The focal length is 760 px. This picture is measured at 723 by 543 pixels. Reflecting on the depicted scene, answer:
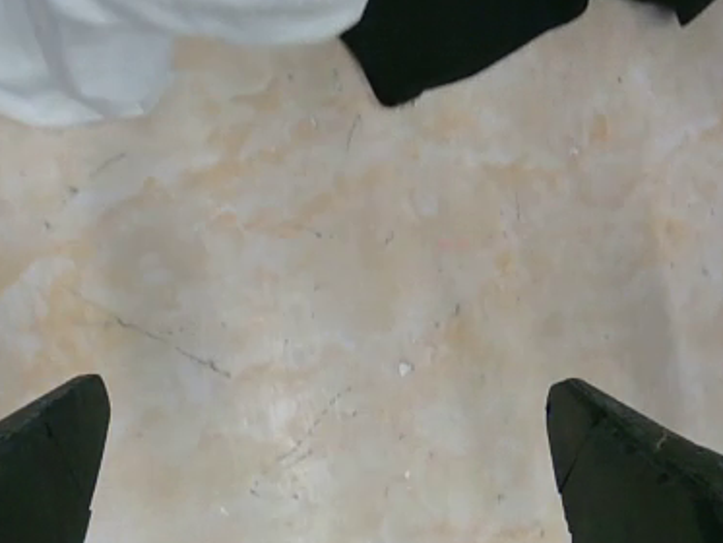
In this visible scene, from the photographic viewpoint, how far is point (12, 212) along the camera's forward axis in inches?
11.85

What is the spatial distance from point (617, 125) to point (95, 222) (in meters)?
0.318

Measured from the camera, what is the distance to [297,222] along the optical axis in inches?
14.25

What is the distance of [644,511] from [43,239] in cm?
26.7

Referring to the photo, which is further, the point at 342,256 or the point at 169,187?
the point at 342,256

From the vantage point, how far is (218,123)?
13.70 inches

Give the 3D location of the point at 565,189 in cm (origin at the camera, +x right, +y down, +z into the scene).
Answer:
(11.8, -4.7, 44.7)

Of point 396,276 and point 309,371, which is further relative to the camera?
point 396,276

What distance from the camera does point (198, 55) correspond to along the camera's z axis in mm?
346

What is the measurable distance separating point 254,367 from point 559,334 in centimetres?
18.4

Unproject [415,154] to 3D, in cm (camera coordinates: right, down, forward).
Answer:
(2.8, -6.1, 39.9)

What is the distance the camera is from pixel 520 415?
0.414m

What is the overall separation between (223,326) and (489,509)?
17.4 centimetres

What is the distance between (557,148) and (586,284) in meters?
0.080

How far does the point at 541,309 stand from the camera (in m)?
0.428

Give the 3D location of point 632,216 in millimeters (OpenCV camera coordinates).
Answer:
(165, -33, 471)

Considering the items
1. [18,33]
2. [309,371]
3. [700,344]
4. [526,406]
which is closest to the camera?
[18,33]

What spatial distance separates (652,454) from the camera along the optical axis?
0.346 ft

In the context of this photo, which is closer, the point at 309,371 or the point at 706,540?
the point at 706,540

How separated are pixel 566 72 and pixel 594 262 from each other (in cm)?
11.3

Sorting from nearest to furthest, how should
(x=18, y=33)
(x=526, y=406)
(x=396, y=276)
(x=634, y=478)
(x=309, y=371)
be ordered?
(x=634, y=478) → (x=18, y=33) → (x=309, y=371) → (x=396, y=276) → (x=526, y=406)

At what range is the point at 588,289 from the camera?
44.7 centimetres

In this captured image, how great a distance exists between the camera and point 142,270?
1.063 feet
